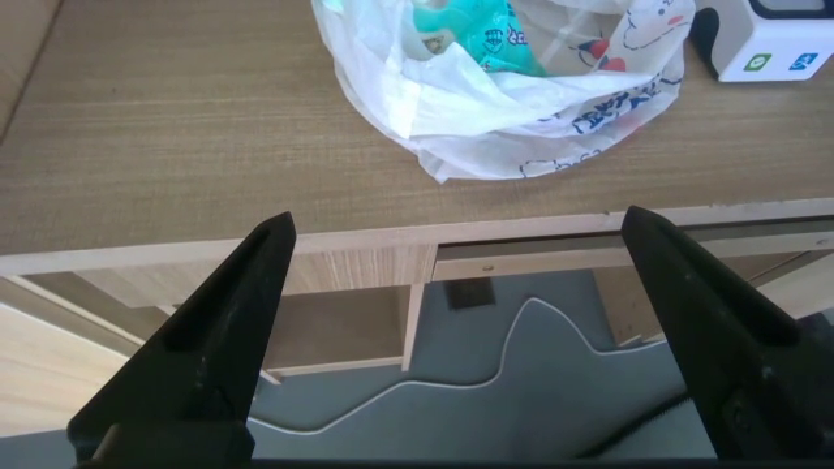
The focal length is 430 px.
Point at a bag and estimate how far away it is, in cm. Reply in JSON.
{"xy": [523, 78], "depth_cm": 26.3}
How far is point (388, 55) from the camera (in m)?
0.269
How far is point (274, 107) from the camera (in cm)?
33.3
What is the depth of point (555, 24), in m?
0.402
